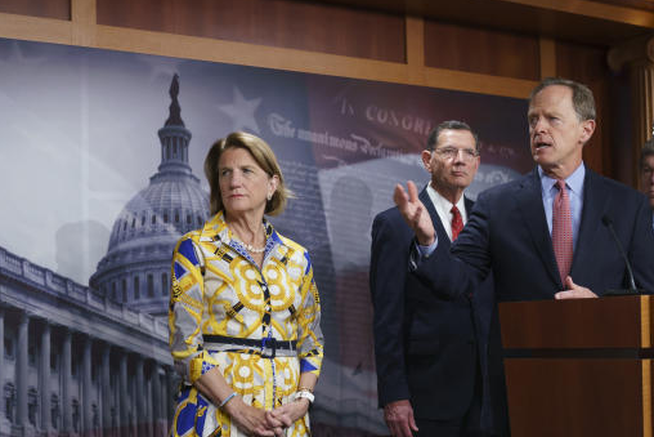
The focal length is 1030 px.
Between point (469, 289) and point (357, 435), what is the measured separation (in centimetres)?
169

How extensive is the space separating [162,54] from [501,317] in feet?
6.61

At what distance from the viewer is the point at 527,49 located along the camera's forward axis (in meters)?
4.83

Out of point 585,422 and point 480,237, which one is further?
point 480,237

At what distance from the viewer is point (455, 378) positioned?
348 cm

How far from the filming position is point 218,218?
285 cm

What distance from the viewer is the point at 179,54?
3842 millimetres

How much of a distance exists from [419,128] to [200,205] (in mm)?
1108

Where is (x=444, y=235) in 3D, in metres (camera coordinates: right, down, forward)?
(0.38, 0.06, 3.45)

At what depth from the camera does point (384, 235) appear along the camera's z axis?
3.49 m

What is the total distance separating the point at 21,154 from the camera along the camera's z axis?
3447 millimetres

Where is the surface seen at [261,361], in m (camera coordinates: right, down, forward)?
(-0.17, 0.38, 2.73)

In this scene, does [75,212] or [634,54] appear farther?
[634,54]

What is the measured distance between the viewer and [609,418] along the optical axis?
2.00 metres

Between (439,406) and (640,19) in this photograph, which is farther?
(640,19)

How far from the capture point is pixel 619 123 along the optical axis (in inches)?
201

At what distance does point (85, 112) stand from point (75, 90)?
8 cm

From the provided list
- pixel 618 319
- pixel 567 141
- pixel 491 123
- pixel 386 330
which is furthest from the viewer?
pixel 491 123

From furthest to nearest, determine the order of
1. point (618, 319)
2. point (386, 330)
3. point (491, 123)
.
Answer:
point (491, 123), point (386, 330), point (618, 319)

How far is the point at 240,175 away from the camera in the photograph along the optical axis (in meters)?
2.84

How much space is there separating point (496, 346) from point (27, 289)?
1.63 metres

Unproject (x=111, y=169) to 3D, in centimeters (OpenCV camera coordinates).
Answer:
(-77, -18, 362)

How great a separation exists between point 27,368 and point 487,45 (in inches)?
99.0
